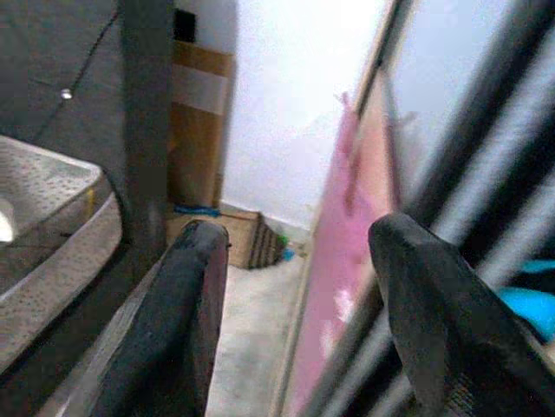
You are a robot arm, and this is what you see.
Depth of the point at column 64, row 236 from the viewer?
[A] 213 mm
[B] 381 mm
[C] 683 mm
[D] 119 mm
C
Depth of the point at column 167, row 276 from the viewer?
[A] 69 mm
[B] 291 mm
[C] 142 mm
A
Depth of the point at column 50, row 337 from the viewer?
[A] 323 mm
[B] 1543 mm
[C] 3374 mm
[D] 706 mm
D
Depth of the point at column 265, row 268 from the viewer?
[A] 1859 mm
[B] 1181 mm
B
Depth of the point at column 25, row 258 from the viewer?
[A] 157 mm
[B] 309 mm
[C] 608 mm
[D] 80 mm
C
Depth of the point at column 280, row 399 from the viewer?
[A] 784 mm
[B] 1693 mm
A
